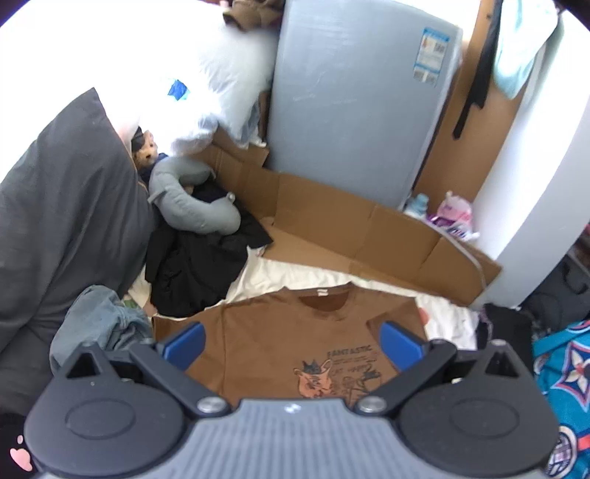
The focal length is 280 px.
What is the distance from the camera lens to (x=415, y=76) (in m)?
0.503

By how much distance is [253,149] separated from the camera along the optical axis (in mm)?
740

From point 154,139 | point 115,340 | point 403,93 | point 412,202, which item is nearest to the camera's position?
point 115,340

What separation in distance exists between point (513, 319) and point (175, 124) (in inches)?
46.71

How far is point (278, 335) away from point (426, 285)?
1.674 feet

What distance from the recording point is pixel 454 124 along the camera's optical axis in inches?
28.42

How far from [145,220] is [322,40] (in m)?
0.641

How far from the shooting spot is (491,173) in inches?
30.46

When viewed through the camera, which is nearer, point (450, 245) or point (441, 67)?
point (441, 67)

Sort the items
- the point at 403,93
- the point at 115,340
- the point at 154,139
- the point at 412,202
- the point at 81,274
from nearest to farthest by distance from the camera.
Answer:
the point at 115,340 < the point at 81,274 < the point at 403,93 < the point at 154,139 < the point at 412,202

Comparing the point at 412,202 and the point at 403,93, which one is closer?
the point at 403,93

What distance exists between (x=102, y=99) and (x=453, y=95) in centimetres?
101.8

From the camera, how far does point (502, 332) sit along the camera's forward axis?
0.602 metres

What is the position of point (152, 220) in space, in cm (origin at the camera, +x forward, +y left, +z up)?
(63.8, 36.8, 10.0)

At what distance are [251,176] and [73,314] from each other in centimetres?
63.4

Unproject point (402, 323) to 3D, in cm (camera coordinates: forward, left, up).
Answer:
(70.9, -30.4, -18.2)

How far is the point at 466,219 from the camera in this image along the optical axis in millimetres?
770

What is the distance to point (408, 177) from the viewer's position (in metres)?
0.703

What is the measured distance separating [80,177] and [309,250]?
70.1 cm

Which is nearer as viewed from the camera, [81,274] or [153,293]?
[81,274]

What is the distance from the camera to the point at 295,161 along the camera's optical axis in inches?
30.56

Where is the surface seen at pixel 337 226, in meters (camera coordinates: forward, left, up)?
(0.840, -0.136, 0.099)

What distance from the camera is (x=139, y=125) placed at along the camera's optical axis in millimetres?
607
